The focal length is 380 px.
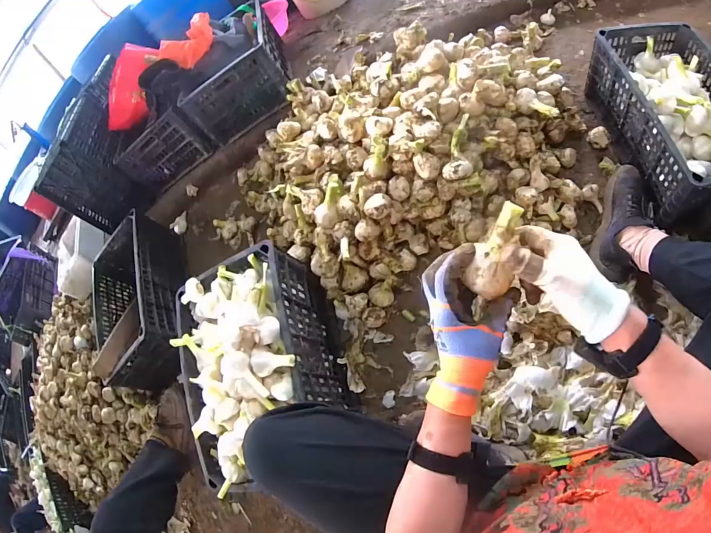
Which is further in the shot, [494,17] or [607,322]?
[494,17]

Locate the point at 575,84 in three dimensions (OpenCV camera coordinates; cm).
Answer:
(55.4, -49.6, 78.4)

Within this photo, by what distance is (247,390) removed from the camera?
58.4 centimetres

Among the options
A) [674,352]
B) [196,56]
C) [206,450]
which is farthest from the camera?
[196,56]

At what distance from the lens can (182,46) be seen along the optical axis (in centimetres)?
84.4

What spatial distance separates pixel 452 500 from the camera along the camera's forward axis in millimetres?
323

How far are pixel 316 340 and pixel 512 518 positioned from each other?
50.6 centimetres

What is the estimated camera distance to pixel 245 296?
0.61 meters

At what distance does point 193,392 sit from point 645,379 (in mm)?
758

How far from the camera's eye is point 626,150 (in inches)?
25.74

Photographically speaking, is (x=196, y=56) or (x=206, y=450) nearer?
(x=206, y=450)

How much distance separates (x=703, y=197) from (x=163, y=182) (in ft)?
4.71

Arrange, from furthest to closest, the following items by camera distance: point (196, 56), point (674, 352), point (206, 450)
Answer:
point (196, 56)
point (206, 450)
point (674, 352)

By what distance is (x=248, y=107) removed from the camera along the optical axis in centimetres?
96.2

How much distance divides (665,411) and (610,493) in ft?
0.34

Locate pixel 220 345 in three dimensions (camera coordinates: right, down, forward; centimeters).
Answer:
(-24.9, 13.7, 63.3)

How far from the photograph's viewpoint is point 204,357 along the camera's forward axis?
0.70 meters

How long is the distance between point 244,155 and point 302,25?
1.873 ft

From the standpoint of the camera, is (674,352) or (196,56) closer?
(674,352)

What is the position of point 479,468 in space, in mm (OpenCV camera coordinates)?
(127, 236, 372)

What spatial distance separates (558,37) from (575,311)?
1002 millimetres

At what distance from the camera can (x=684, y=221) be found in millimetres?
568

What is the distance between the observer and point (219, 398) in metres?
0.57
